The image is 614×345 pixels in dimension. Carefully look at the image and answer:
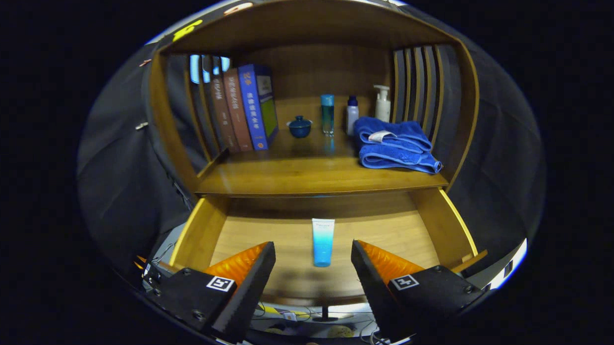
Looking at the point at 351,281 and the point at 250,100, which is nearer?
the point at 351,281

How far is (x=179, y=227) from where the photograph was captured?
1.026 metres

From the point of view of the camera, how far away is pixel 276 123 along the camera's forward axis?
52.3 centimetres

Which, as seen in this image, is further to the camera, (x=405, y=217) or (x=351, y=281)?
(x=405, y=217)

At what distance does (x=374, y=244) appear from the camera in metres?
0.274

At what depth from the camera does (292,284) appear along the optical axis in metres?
0.222

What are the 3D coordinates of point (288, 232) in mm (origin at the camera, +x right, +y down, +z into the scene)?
(-40, 146, 323)

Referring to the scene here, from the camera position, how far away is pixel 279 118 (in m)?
0.535

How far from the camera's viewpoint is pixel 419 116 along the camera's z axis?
0.317m

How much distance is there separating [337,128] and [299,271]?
474 mm

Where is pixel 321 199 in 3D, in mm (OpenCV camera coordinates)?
(35, 76, 395)

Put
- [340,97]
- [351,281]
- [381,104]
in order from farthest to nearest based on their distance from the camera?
[340,97] > [381,104] > [351,281]

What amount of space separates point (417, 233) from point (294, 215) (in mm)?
289

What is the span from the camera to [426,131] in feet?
0.981

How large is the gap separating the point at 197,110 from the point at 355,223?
464 mm

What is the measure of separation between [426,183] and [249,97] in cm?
44.3

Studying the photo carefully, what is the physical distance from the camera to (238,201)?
412 mm

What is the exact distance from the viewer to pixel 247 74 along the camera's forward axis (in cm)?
29.8

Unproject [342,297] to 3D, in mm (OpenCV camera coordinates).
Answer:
(57, 244, 190)

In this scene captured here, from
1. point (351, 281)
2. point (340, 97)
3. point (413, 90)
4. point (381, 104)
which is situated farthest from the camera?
point (340, 97)

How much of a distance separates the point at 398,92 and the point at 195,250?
0.713m

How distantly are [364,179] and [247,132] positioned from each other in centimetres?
31.8

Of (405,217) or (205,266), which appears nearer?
(205,266)
